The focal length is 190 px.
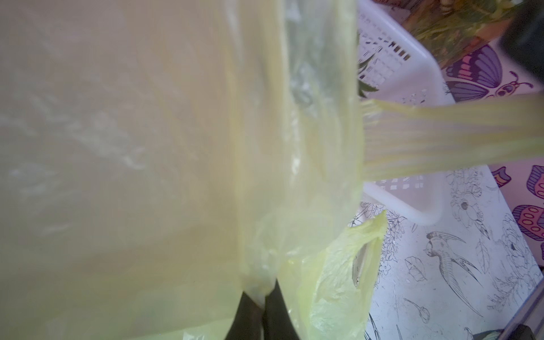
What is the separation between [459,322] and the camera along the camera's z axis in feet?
1.016

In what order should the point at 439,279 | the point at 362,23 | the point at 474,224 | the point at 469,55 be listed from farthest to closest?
1. the point at 469,55
2. the point at 474,224
3. the point at 439,279
4. the point at 362,23

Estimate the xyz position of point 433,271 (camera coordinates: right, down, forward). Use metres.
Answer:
(0.287, 0.164, 0.320)

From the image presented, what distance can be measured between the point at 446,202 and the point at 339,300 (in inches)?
12.85

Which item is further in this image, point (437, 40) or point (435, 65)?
point (437, 40)

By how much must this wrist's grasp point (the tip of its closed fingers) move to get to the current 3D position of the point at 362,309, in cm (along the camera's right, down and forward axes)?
(12.8, 12.1, 14.9)

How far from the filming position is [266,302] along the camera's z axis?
0.069 metres

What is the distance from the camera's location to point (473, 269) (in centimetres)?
35.4

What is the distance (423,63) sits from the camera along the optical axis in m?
0.292

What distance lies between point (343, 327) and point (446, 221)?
0.302m

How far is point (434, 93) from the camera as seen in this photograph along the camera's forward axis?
0.910 feet

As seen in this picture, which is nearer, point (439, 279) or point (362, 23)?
point (362, 23)

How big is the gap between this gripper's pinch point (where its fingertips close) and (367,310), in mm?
250

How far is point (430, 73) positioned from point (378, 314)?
338 millimetres

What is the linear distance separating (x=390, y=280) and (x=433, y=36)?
0.472 m

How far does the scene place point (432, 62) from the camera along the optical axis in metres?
0.289

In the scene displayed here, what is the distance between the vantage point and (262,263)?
0.100m

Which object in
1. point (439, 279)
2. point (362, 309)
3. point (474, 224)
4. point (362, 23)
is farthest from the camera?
point (474, 224)

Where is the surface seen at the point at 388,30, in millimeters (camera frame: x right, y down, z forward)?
(184, -187, 279)

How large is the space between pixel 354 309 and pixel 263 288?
9.09 inches

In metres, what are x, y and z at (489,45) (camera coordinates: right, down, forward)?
(0.541, -0.270, 0.456)

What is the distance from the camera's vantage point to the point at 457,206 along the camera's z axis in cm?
39.0

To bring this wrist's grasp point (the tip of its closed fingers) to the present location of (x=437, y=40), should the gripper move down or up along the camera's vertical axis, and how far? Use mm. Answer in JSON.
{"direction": "up", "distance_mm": 304}

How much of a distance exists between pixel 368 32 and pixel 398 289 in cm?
36.6

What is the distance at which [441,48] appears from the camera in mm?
419
